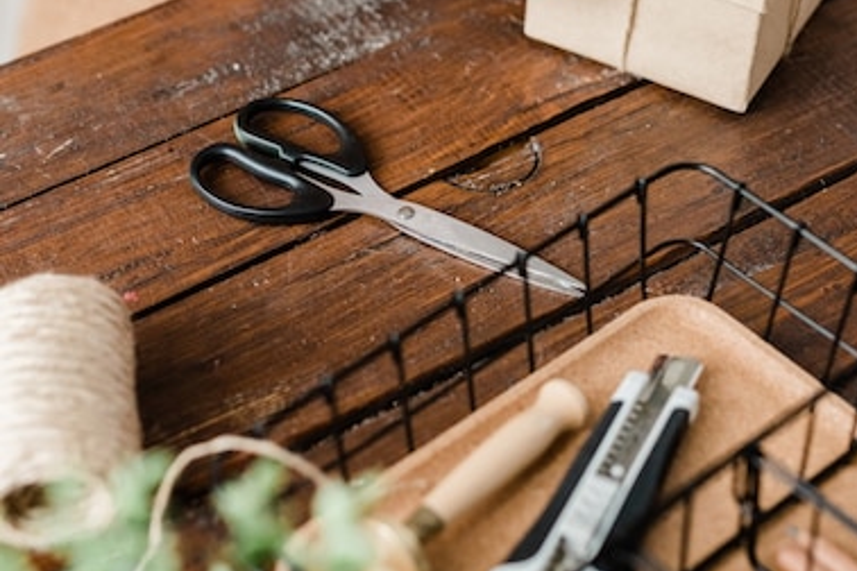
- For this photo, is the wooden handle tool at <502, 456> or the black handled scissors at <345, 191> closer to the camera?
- The wooden handle tool
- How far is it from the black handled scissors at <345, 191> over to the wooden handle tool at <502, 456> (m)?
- Around 0.169 m
